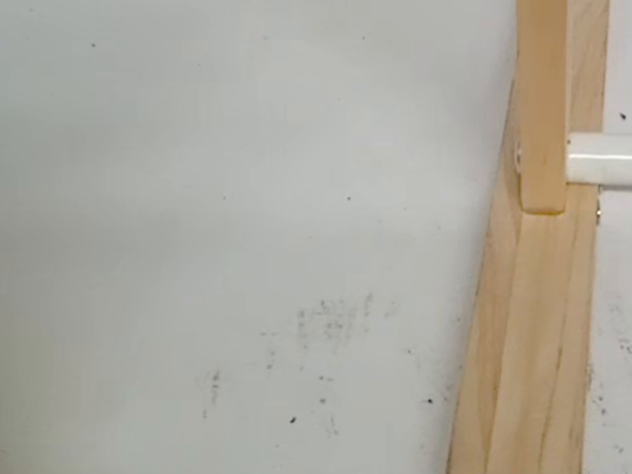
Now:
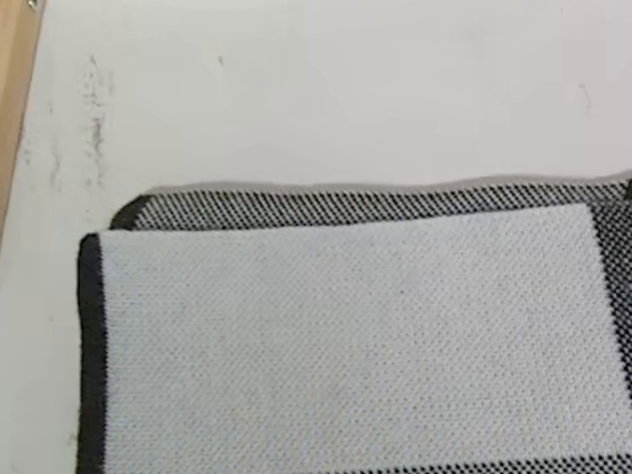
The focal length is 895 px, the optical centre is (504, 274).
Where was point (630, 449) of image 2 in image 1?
out of view
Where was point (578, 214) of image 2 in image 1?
out of view
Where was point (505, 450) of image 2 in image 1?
out of view
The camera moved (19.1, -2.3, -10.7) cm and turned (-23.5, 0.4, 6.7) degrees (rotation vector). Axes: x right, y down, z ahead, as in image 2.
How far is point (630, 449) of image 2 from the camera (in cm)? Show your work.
Same point in image 1: out of view, so can't triangulate
Depth: about 25.8 cm
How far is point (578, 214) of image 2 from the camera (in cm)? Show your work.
Same point in image 1: out of view, so can't triangulate
Depth: about 28.1 cm
